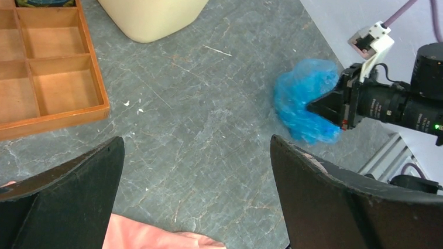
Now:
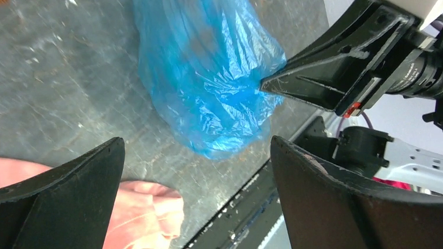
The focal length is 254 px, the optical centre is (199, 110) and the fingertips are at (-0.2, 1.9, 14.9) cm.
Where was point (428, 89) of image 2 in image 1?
[402, 120]
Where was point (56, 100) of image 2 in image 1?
[132, 173]
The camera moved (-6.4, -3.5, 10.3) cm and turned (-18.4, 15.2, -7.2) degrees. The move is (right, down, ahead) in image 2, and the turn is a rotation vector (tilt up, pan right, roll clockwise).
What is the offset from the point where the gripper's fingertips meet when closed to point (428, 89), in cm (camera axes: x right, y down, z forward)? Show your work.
Match in image 1: (402, 120)
Lens distortion: small
With the camera's turn undone = (402, 120) rotated by (18.4, -15.2, 7.2) degrees = (314, 60)
Shift in x = 314 − 428 = -114 px
Pixels from centre = 314 − 199 = 115 px
Depth = (focal length × move right − pixels from centre × move ahead) / shift = (254 × (-6.4) − 115 × 10.3) / (-114) = (-1625.6 − 1184.5) / (-114) = -2810.1 / (-114) = 24.6 cm
Right of the camera ≈ 22.5 cm
Down from the camera ≈ -2.0 cm
From the fingertips = (right, down, depth) − fingertips = (22.5, -2.0, 24.6) − (-0.2, 1.9, 14.9) = (22.7, -3.9, 9.7) cm
If I closed now, would that point be between the fingertips? no
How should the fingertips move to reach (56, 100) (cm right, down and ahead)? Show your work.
Match in image 1: (132, 173)
Lens distortion: small
With the camera's turn undone = (132, 173) rotated by (18.4, -15.2, 7.2) degrees = (52, 78)
Shift in y = 78 − 100 = -22 px
Pixels from centre = 78 − 110 = -32 px
Depth = (focal length × move down − pixels from centre × move ahead) / shift = (254 × (-3.5) − (-32) × 10.3) / (-22) = (-889 − (-329.6)) / (-22) = -559.4 / (-22) = 25.4 cm
Right of the camera ≈ -14.5 cm
Down from the camera ≈ -1.0 cm
From the fingertips = (right, down, depth) − fingertips = (-14.5, -1.0, 25.4) − (-0.2, 1.9, 14.9) = (-14.3, -2.9, 10.5) cm
If I closed now, would that point be between the fingertips? no
